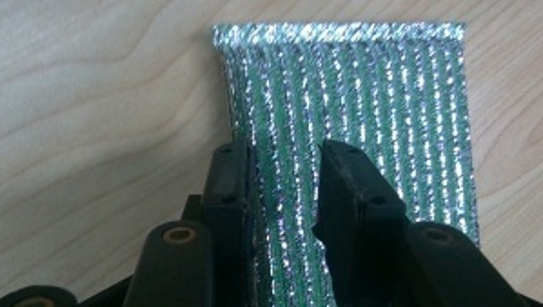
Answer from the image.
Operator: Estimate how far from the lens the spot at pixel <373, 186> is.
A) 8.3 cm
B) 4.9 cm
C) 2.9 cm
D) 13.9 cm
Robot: A)
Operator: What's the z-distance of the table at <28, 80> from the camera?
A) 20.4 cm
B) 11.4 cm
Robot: B)
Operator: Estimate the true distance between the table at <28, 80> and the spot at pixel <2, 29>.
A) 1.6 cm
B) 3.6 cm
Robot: A)
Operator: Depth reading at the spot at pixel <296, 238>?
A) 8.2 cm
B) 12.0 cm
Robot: B)
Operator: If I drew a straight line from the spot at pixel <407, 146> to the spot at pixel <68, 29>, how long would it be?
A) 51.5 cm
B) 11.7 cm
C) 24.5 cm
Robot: B)
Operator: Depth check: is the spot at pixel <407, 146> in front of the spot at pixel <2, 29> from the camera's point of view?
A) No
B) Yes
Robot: A)
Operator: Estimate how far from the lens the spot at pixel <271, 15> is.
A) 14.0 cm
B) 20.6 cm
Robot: A)
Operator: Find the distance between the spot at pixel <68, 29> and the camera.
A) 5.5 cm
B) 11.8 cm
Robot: B)
